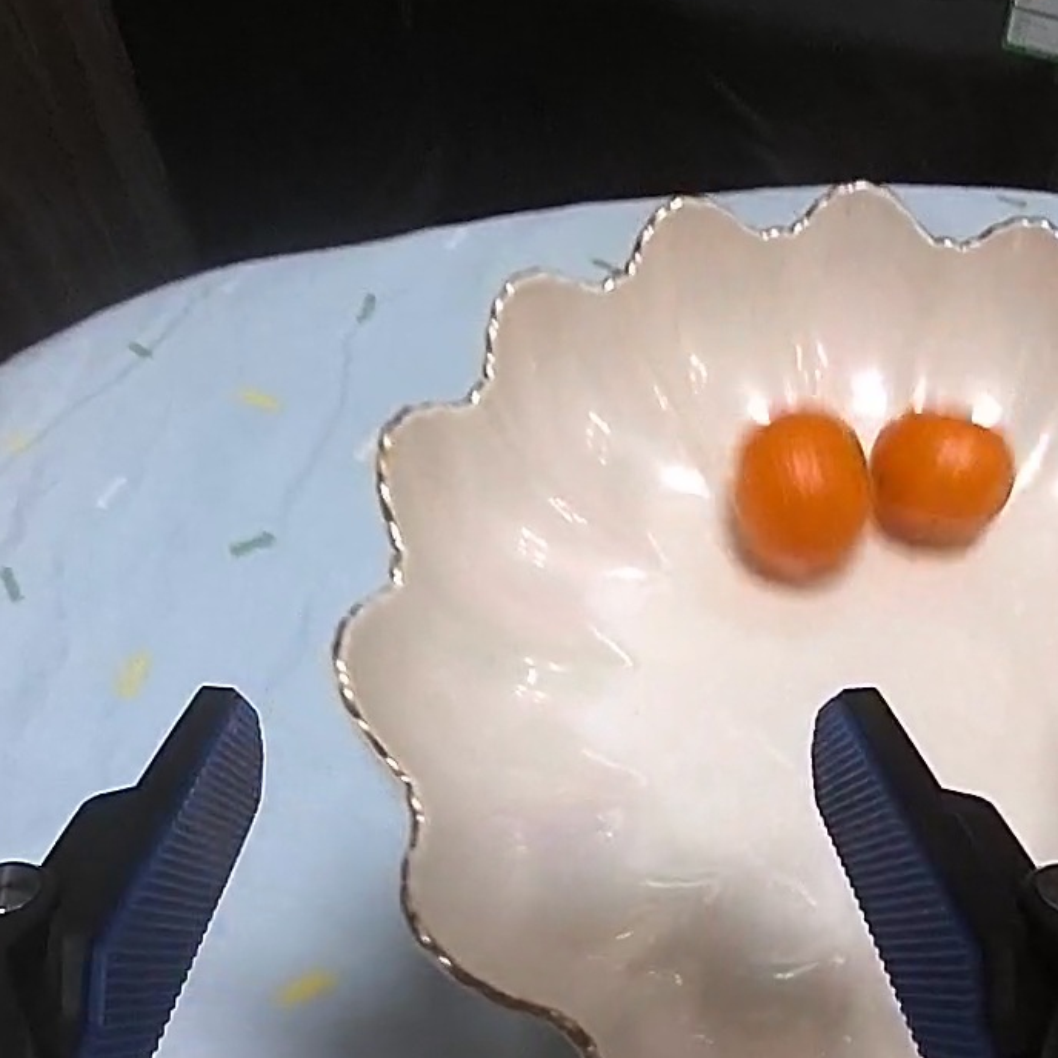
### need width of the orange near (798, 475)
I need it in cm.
3.9 cm.

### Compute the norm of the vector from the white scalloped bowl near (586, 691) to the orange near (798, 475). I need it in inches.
3.2 in.

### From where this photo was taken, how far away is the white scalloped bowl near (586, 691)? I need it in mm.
251 mm.

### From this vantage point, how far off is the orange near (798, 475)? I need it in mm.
252 mm.

